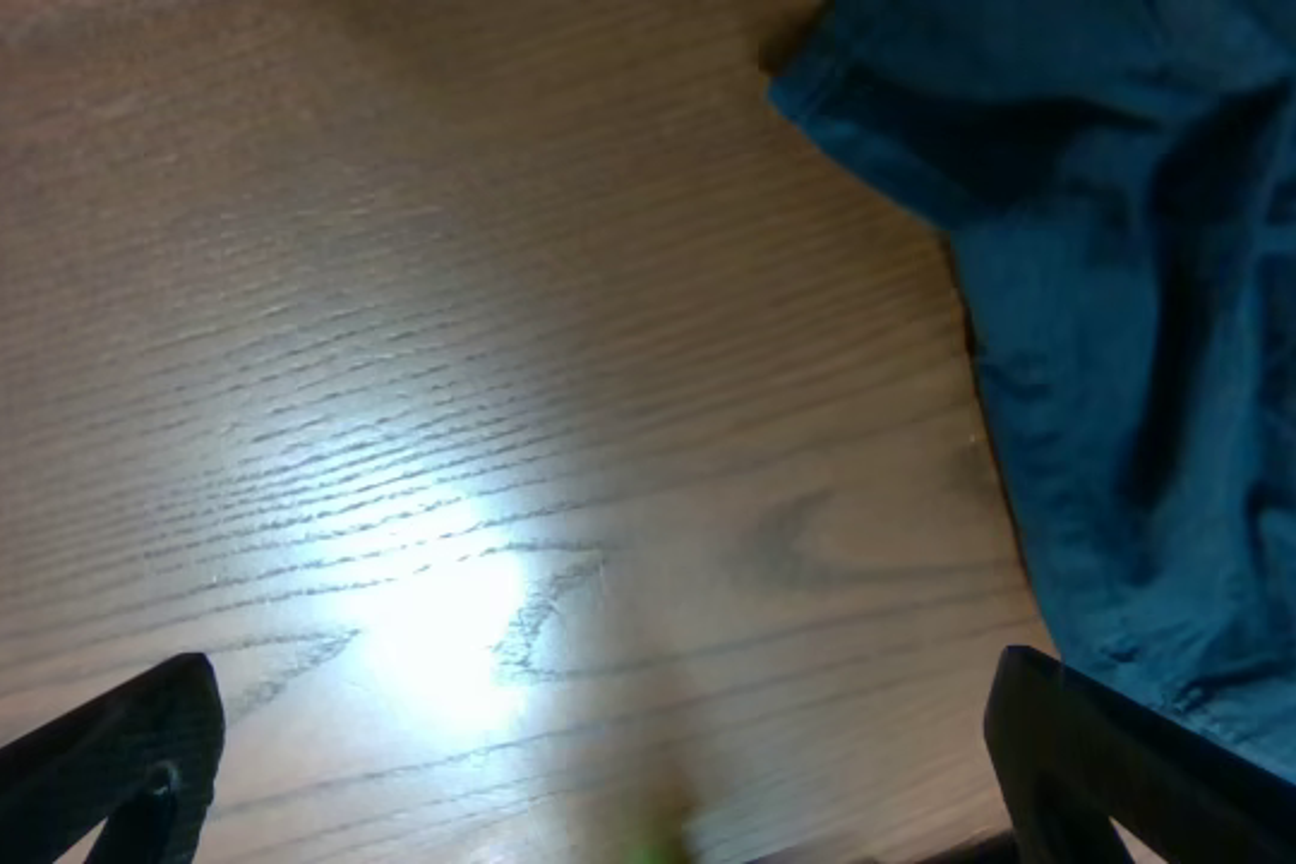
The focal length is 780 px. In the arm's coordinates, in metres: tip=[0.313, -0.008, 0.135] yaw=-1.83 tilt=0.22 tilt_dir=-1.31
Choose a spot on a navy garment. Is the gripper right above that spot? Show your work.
Navy garment: pixel (1124, 140)
Where the gripper would land: (505, 390)
Error right in the picture ~ 0.179 m
Error up in the picture ~ 0.072 m
Picture right, in the arm's axes = (cos(yaw), sin(yaw)) = (cos(-1.83), sin(-1.83)) = (-0.256, -0.967)
Picture up, in the arm's axes = (-sin(yaw), cos(yaw)) = (0.967, -0.256)
Move = error right * picture right + error up * picture up = 0.179 * (-0.256, -0.967) + 0.072 * (0.967, -0.256) = (0.024, -0.192) m
Goal = tip + move = (0.313, -0.008) + (0.024, -0.192) = (0.337, -0.200) m
Distance to move = sqrt(0.024**2 + (-0.192)**2) = 0.193 m
Lined up (within 0.02 m)? 0.193 >= 0.02, so no
